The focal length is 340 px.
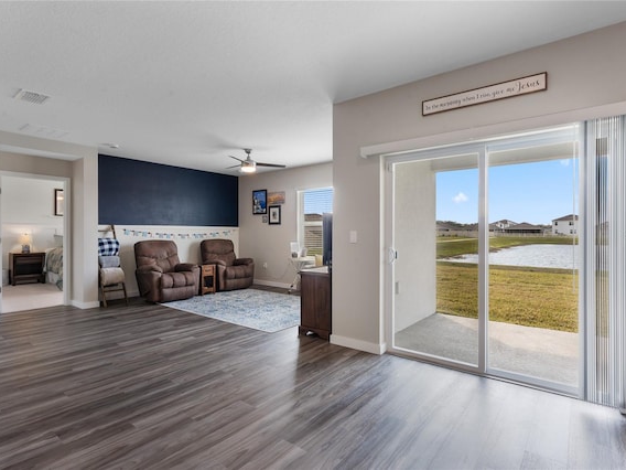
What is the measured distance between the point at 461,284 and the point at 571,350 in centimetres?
95

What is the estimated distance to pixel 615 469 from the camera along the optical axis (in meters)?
1.71

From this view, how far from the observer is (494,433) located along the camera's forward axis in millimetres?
2019

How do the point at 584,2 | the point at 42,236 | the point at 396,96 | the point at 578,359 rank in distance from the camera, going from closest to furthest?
1. the point at 584,2
2. the point at 578,359
3. the point at 396,96
4. the point at 42,236

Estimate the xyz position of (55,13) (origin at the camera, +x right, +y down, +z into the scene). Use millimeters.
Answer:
(-1643, -1411, 2136)

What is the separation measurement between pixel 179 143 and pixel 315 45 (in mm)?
3574

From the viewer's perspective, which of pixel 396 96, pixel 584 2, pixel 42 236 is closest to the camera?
pixel 584 2

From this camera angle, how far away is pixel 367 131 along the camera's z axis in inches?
135

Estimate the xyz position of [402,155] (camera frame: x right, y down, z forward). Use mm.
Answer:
(874, -778, 3277)

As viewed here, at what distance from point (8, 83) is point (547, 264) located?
199 inches

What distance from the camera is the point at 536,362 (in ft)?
9.27

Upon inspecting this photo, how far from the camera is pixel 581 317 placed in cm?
240

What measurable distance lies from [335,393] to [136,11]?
2.93 m

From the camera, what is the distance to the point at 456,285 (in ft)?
10.2

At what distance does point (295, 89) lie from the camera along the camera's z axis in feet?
10.9

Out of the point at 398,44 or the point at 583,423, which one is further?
the point at 398,44

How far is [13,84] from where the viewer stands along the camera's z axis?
3.16 meters

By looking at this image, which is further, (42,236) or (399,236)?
(42,236)

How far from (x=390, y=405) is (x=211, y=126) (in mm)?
3865

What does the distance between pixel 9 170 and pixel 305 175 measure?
16.2 feet

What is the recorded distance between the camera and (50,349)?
3.47m

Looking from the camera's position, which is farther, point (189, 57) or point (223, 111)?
point (223, 111)

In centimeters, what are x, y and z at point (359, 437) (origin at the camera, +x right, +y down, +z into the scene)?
(28, 119, 199)
